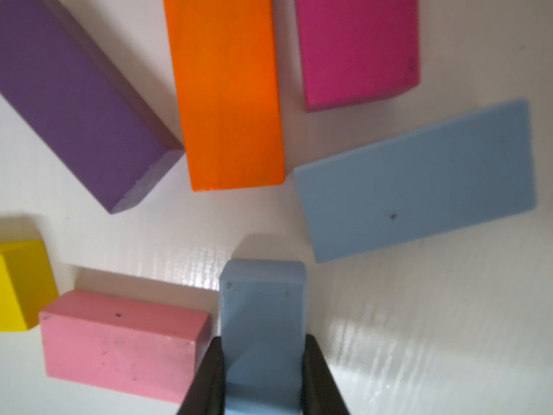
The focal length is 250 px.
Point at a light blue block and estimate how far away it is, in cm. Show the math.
Location: (261, 287)
Endpoints: (222, 348), (303, 348)
Size in the image = 303 − 222 = 81 px
True size ≈ 2.7 cm
Distance from the camera = focal length × true size / size in the image = 250 × 2.7 / 81 = 8.3 cm
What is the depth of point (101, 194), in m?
0.075
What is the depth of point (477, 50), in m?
0.073
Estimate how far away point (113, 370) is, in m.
0.089
